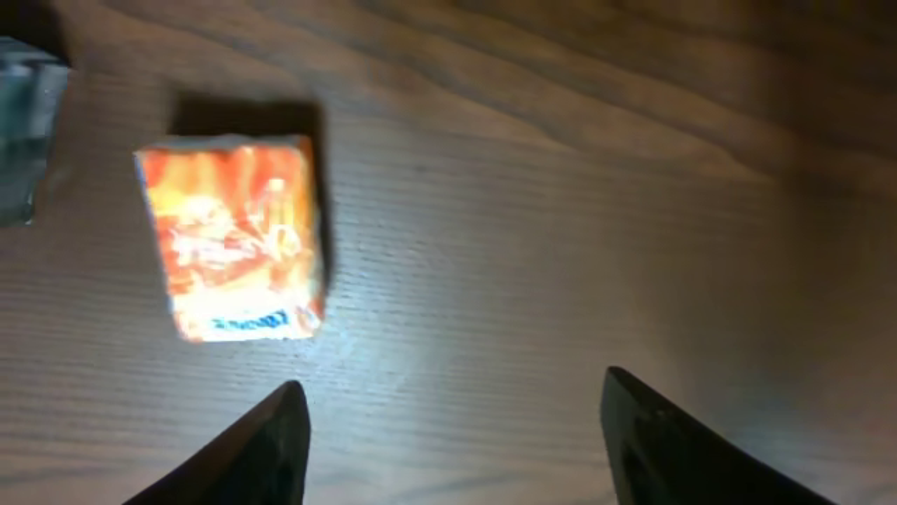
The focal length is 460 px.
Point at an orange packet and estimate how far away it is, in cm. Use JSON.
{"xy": [229, 184], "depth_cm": 14.8}
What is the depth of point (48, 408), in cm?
20.1
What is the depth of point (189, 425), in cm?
21.4
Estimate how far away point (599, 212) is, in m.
0.20
